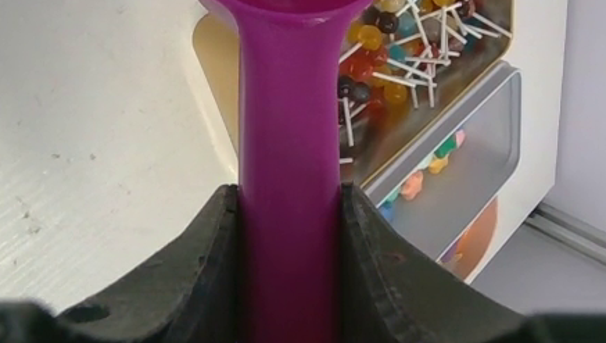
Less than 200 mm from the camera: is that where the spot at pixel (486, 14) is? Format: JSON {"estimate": false}
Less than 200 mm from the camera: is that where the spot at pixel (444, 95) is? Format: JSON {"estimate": false}
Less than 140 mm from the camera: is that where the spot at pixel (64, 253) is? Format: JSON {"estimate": false}
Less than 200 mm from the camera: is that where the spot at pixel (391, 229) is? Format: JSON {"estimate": true}
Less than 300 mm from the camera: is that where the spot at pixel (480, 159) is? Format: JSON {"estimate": false}
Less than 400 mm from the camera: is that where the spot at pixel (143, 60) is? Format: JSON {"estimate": true}
